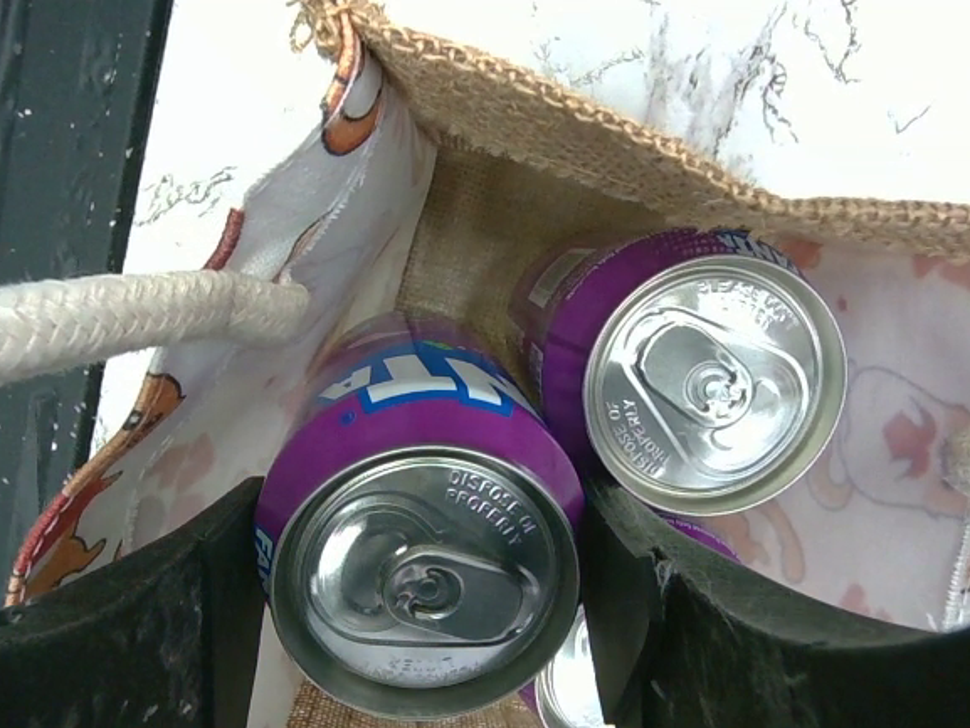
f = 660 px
find the forward offset of the bag at column 449, row 163 from the fingertips along the approach axis
(a) 54 cm
(b) 12 cm
(c) 26 cm
-> b
distance from fingertips to the purple Fanta can at column 419, row 505?
(a) 8 cm
(b) 5 cm
(c) 4 cm
-> c
